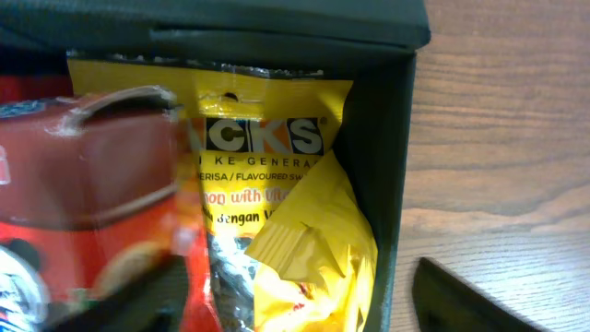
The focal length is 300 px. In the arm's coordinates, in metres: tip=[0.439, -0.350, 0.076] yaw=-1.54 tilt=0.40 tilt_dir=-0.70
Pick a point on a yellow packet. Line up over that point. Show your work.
Yellow packet: pixel (312, 247)
Going straight down, the gripper lands at: (287, 259)
Gap right in the image ≈ 0.009 m
Gap up in the image ≈ 0.004 m
Image right, in the arm's axes = (cos(yaw), sin(yaw)) = (cos(-1.54), sin(-1.54)) = (0.031, -1.000)
Image up, in the arm's axes = (-sin(yaw), cos(yaw)) = (1.000, 0.031)
Move = gap right · image right + gap up · image up = 0.009 · (0.031, -1.000) + 0.004 · (1.000, 0.031) = (0.004, -0.009) m
New position = tip + move = (0.439, -0.350) + (0.004, -0.009) = (0.443, -0.359) m
Distance to move = √(0.004² + (-0.009)²) = 0.010 m
Already lined up (within 0.02 m)? 0.010 < 0.02, so yes
